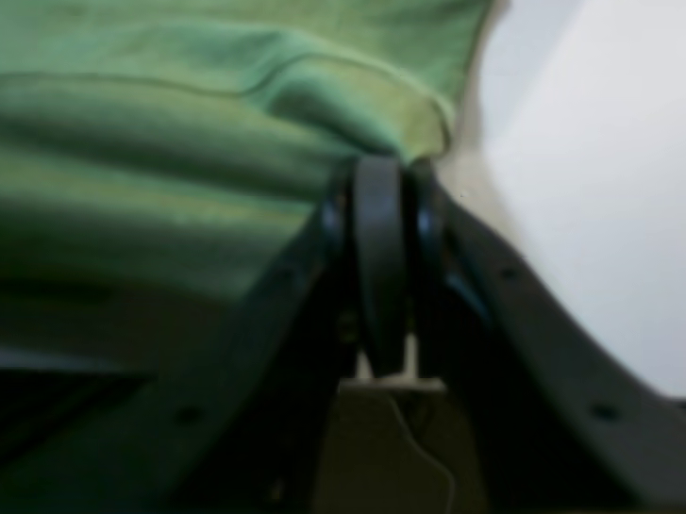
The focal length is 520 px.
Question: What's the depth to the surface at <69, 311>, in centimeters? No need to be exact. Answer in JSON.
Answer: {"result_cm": 19}

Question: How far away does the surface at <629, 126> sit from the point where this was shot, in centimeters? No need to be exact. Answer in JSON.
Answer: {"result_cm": 22}

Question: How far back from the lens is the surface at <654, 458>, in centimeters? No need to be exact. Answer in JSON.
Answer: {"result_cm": 5}

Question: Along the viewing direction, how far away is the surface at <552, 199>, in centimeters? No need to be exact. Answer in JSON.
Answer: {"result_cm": 22}

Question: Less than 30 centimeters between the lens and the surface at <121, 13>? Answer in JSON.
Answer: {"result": true}

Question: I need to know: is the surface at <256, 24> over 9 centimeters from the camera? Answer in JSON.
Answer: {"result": true}

